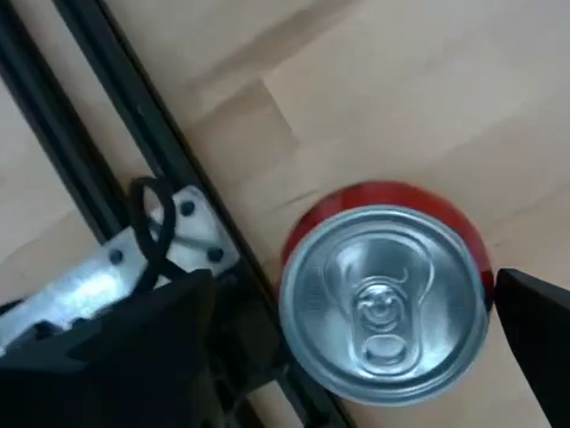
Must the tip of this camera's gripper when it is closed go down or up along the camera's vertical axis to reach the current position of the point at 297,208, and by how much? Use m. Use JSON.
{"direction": "up", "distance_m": 0.023}

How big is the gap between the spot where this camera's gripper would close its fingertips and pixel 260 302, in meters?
0.12

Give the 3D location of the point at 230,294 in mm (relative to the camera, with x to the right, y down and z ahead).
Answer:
(-30, 45, 219)

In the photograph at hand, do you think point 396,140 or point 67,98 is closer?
point 396,140

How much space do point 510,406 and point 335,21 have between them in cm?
24.1

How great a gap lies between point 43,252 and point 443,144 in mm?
266

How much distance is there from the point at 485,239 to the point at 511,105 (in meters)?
0.07

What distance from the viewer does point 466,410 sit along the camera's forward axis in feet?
0.71

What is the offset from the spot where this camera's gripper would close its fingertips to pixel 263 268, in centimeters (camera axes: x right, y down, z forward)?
(-3.1, 1.3, 13.1)

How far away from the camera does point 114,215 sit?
24.0cm

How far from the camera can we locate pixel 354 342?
10.3cm

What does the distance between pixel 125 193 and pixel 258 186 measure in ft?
0.29

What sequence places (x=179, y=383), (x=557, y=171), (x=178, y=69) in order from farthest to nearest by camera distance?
(x=178, y=69) > (x=557, y=171) > (x=179, y=383)

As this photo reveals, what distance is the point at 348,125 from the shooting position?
0.22m

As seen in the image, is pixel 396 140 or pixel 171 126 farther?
pixel 171 126

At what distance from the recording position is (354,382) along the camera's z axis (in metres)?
0.10

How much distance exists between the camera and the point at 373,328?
0.331ft

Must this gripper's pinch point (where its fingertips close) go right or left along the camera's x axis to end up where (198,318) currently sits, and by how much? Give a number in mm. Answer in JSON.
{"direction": "left", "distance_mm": 40}

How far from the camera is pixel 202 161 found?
0.791 feet

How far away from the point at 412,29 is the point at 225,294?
0.18 metres

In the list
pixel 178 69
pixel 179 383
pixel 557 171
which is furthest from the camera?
pixel 178 69

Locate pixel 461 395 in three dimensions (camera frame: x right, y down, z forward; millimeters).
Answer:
(104, 107, 217)

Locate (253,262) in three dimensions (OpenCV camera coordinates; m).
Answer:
(-0.019, 0.030, 0.240)

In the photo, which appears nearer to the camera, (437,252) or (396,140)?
(437,252)

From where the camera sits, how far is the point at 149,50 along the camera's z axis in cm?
24.2

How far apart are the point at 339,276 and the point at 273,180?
0.441 feet

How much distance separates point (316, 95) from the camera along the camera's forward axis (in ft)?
0.72
